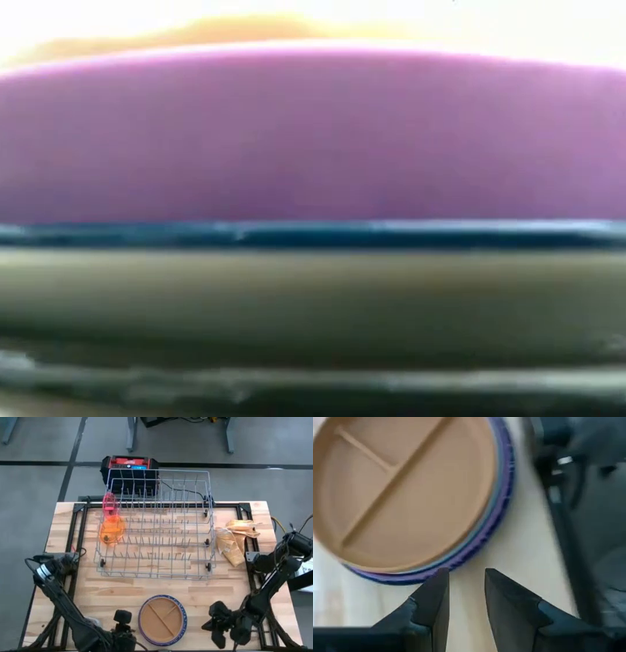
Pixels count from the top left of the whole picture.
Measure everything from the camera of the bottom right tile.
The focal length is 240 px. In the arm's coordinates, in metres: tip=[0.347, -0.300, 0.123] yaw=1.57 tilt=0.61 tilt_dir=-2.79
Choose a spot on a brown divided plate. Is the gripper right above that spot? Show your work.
Brown divided plate: pixel (401, 478)
Where the gripper would land: (487, 584)
Offset right in the image ≈ -0.072 m
Offset up in the image ≈ 0.094 m
Image right, in the arm's axes = (cos(yaw), sin(yaw)) = (cos(1.57), sin(1.57)) = (0.001, 1.000)
Image up, in the arm's axes = (-sin(yaw), cos(yaw)) = (-1.000, 0.001)
Move = offset right × image right + offset up × image up = -0.072 × (0.001, 1.000) + 0.094 × (-1.000, 0.001) = (-0.094, -0.072) m
New position = tip + move = (0.347, -0.300) + (-0.094, -0.072) = (0.253, -0.372) m
Length of the move = √((-0.094)² + (-0.072)²) = 0.118 m
Lined up (within 0.02 m)? 0.118 ≥ 0.02, so no
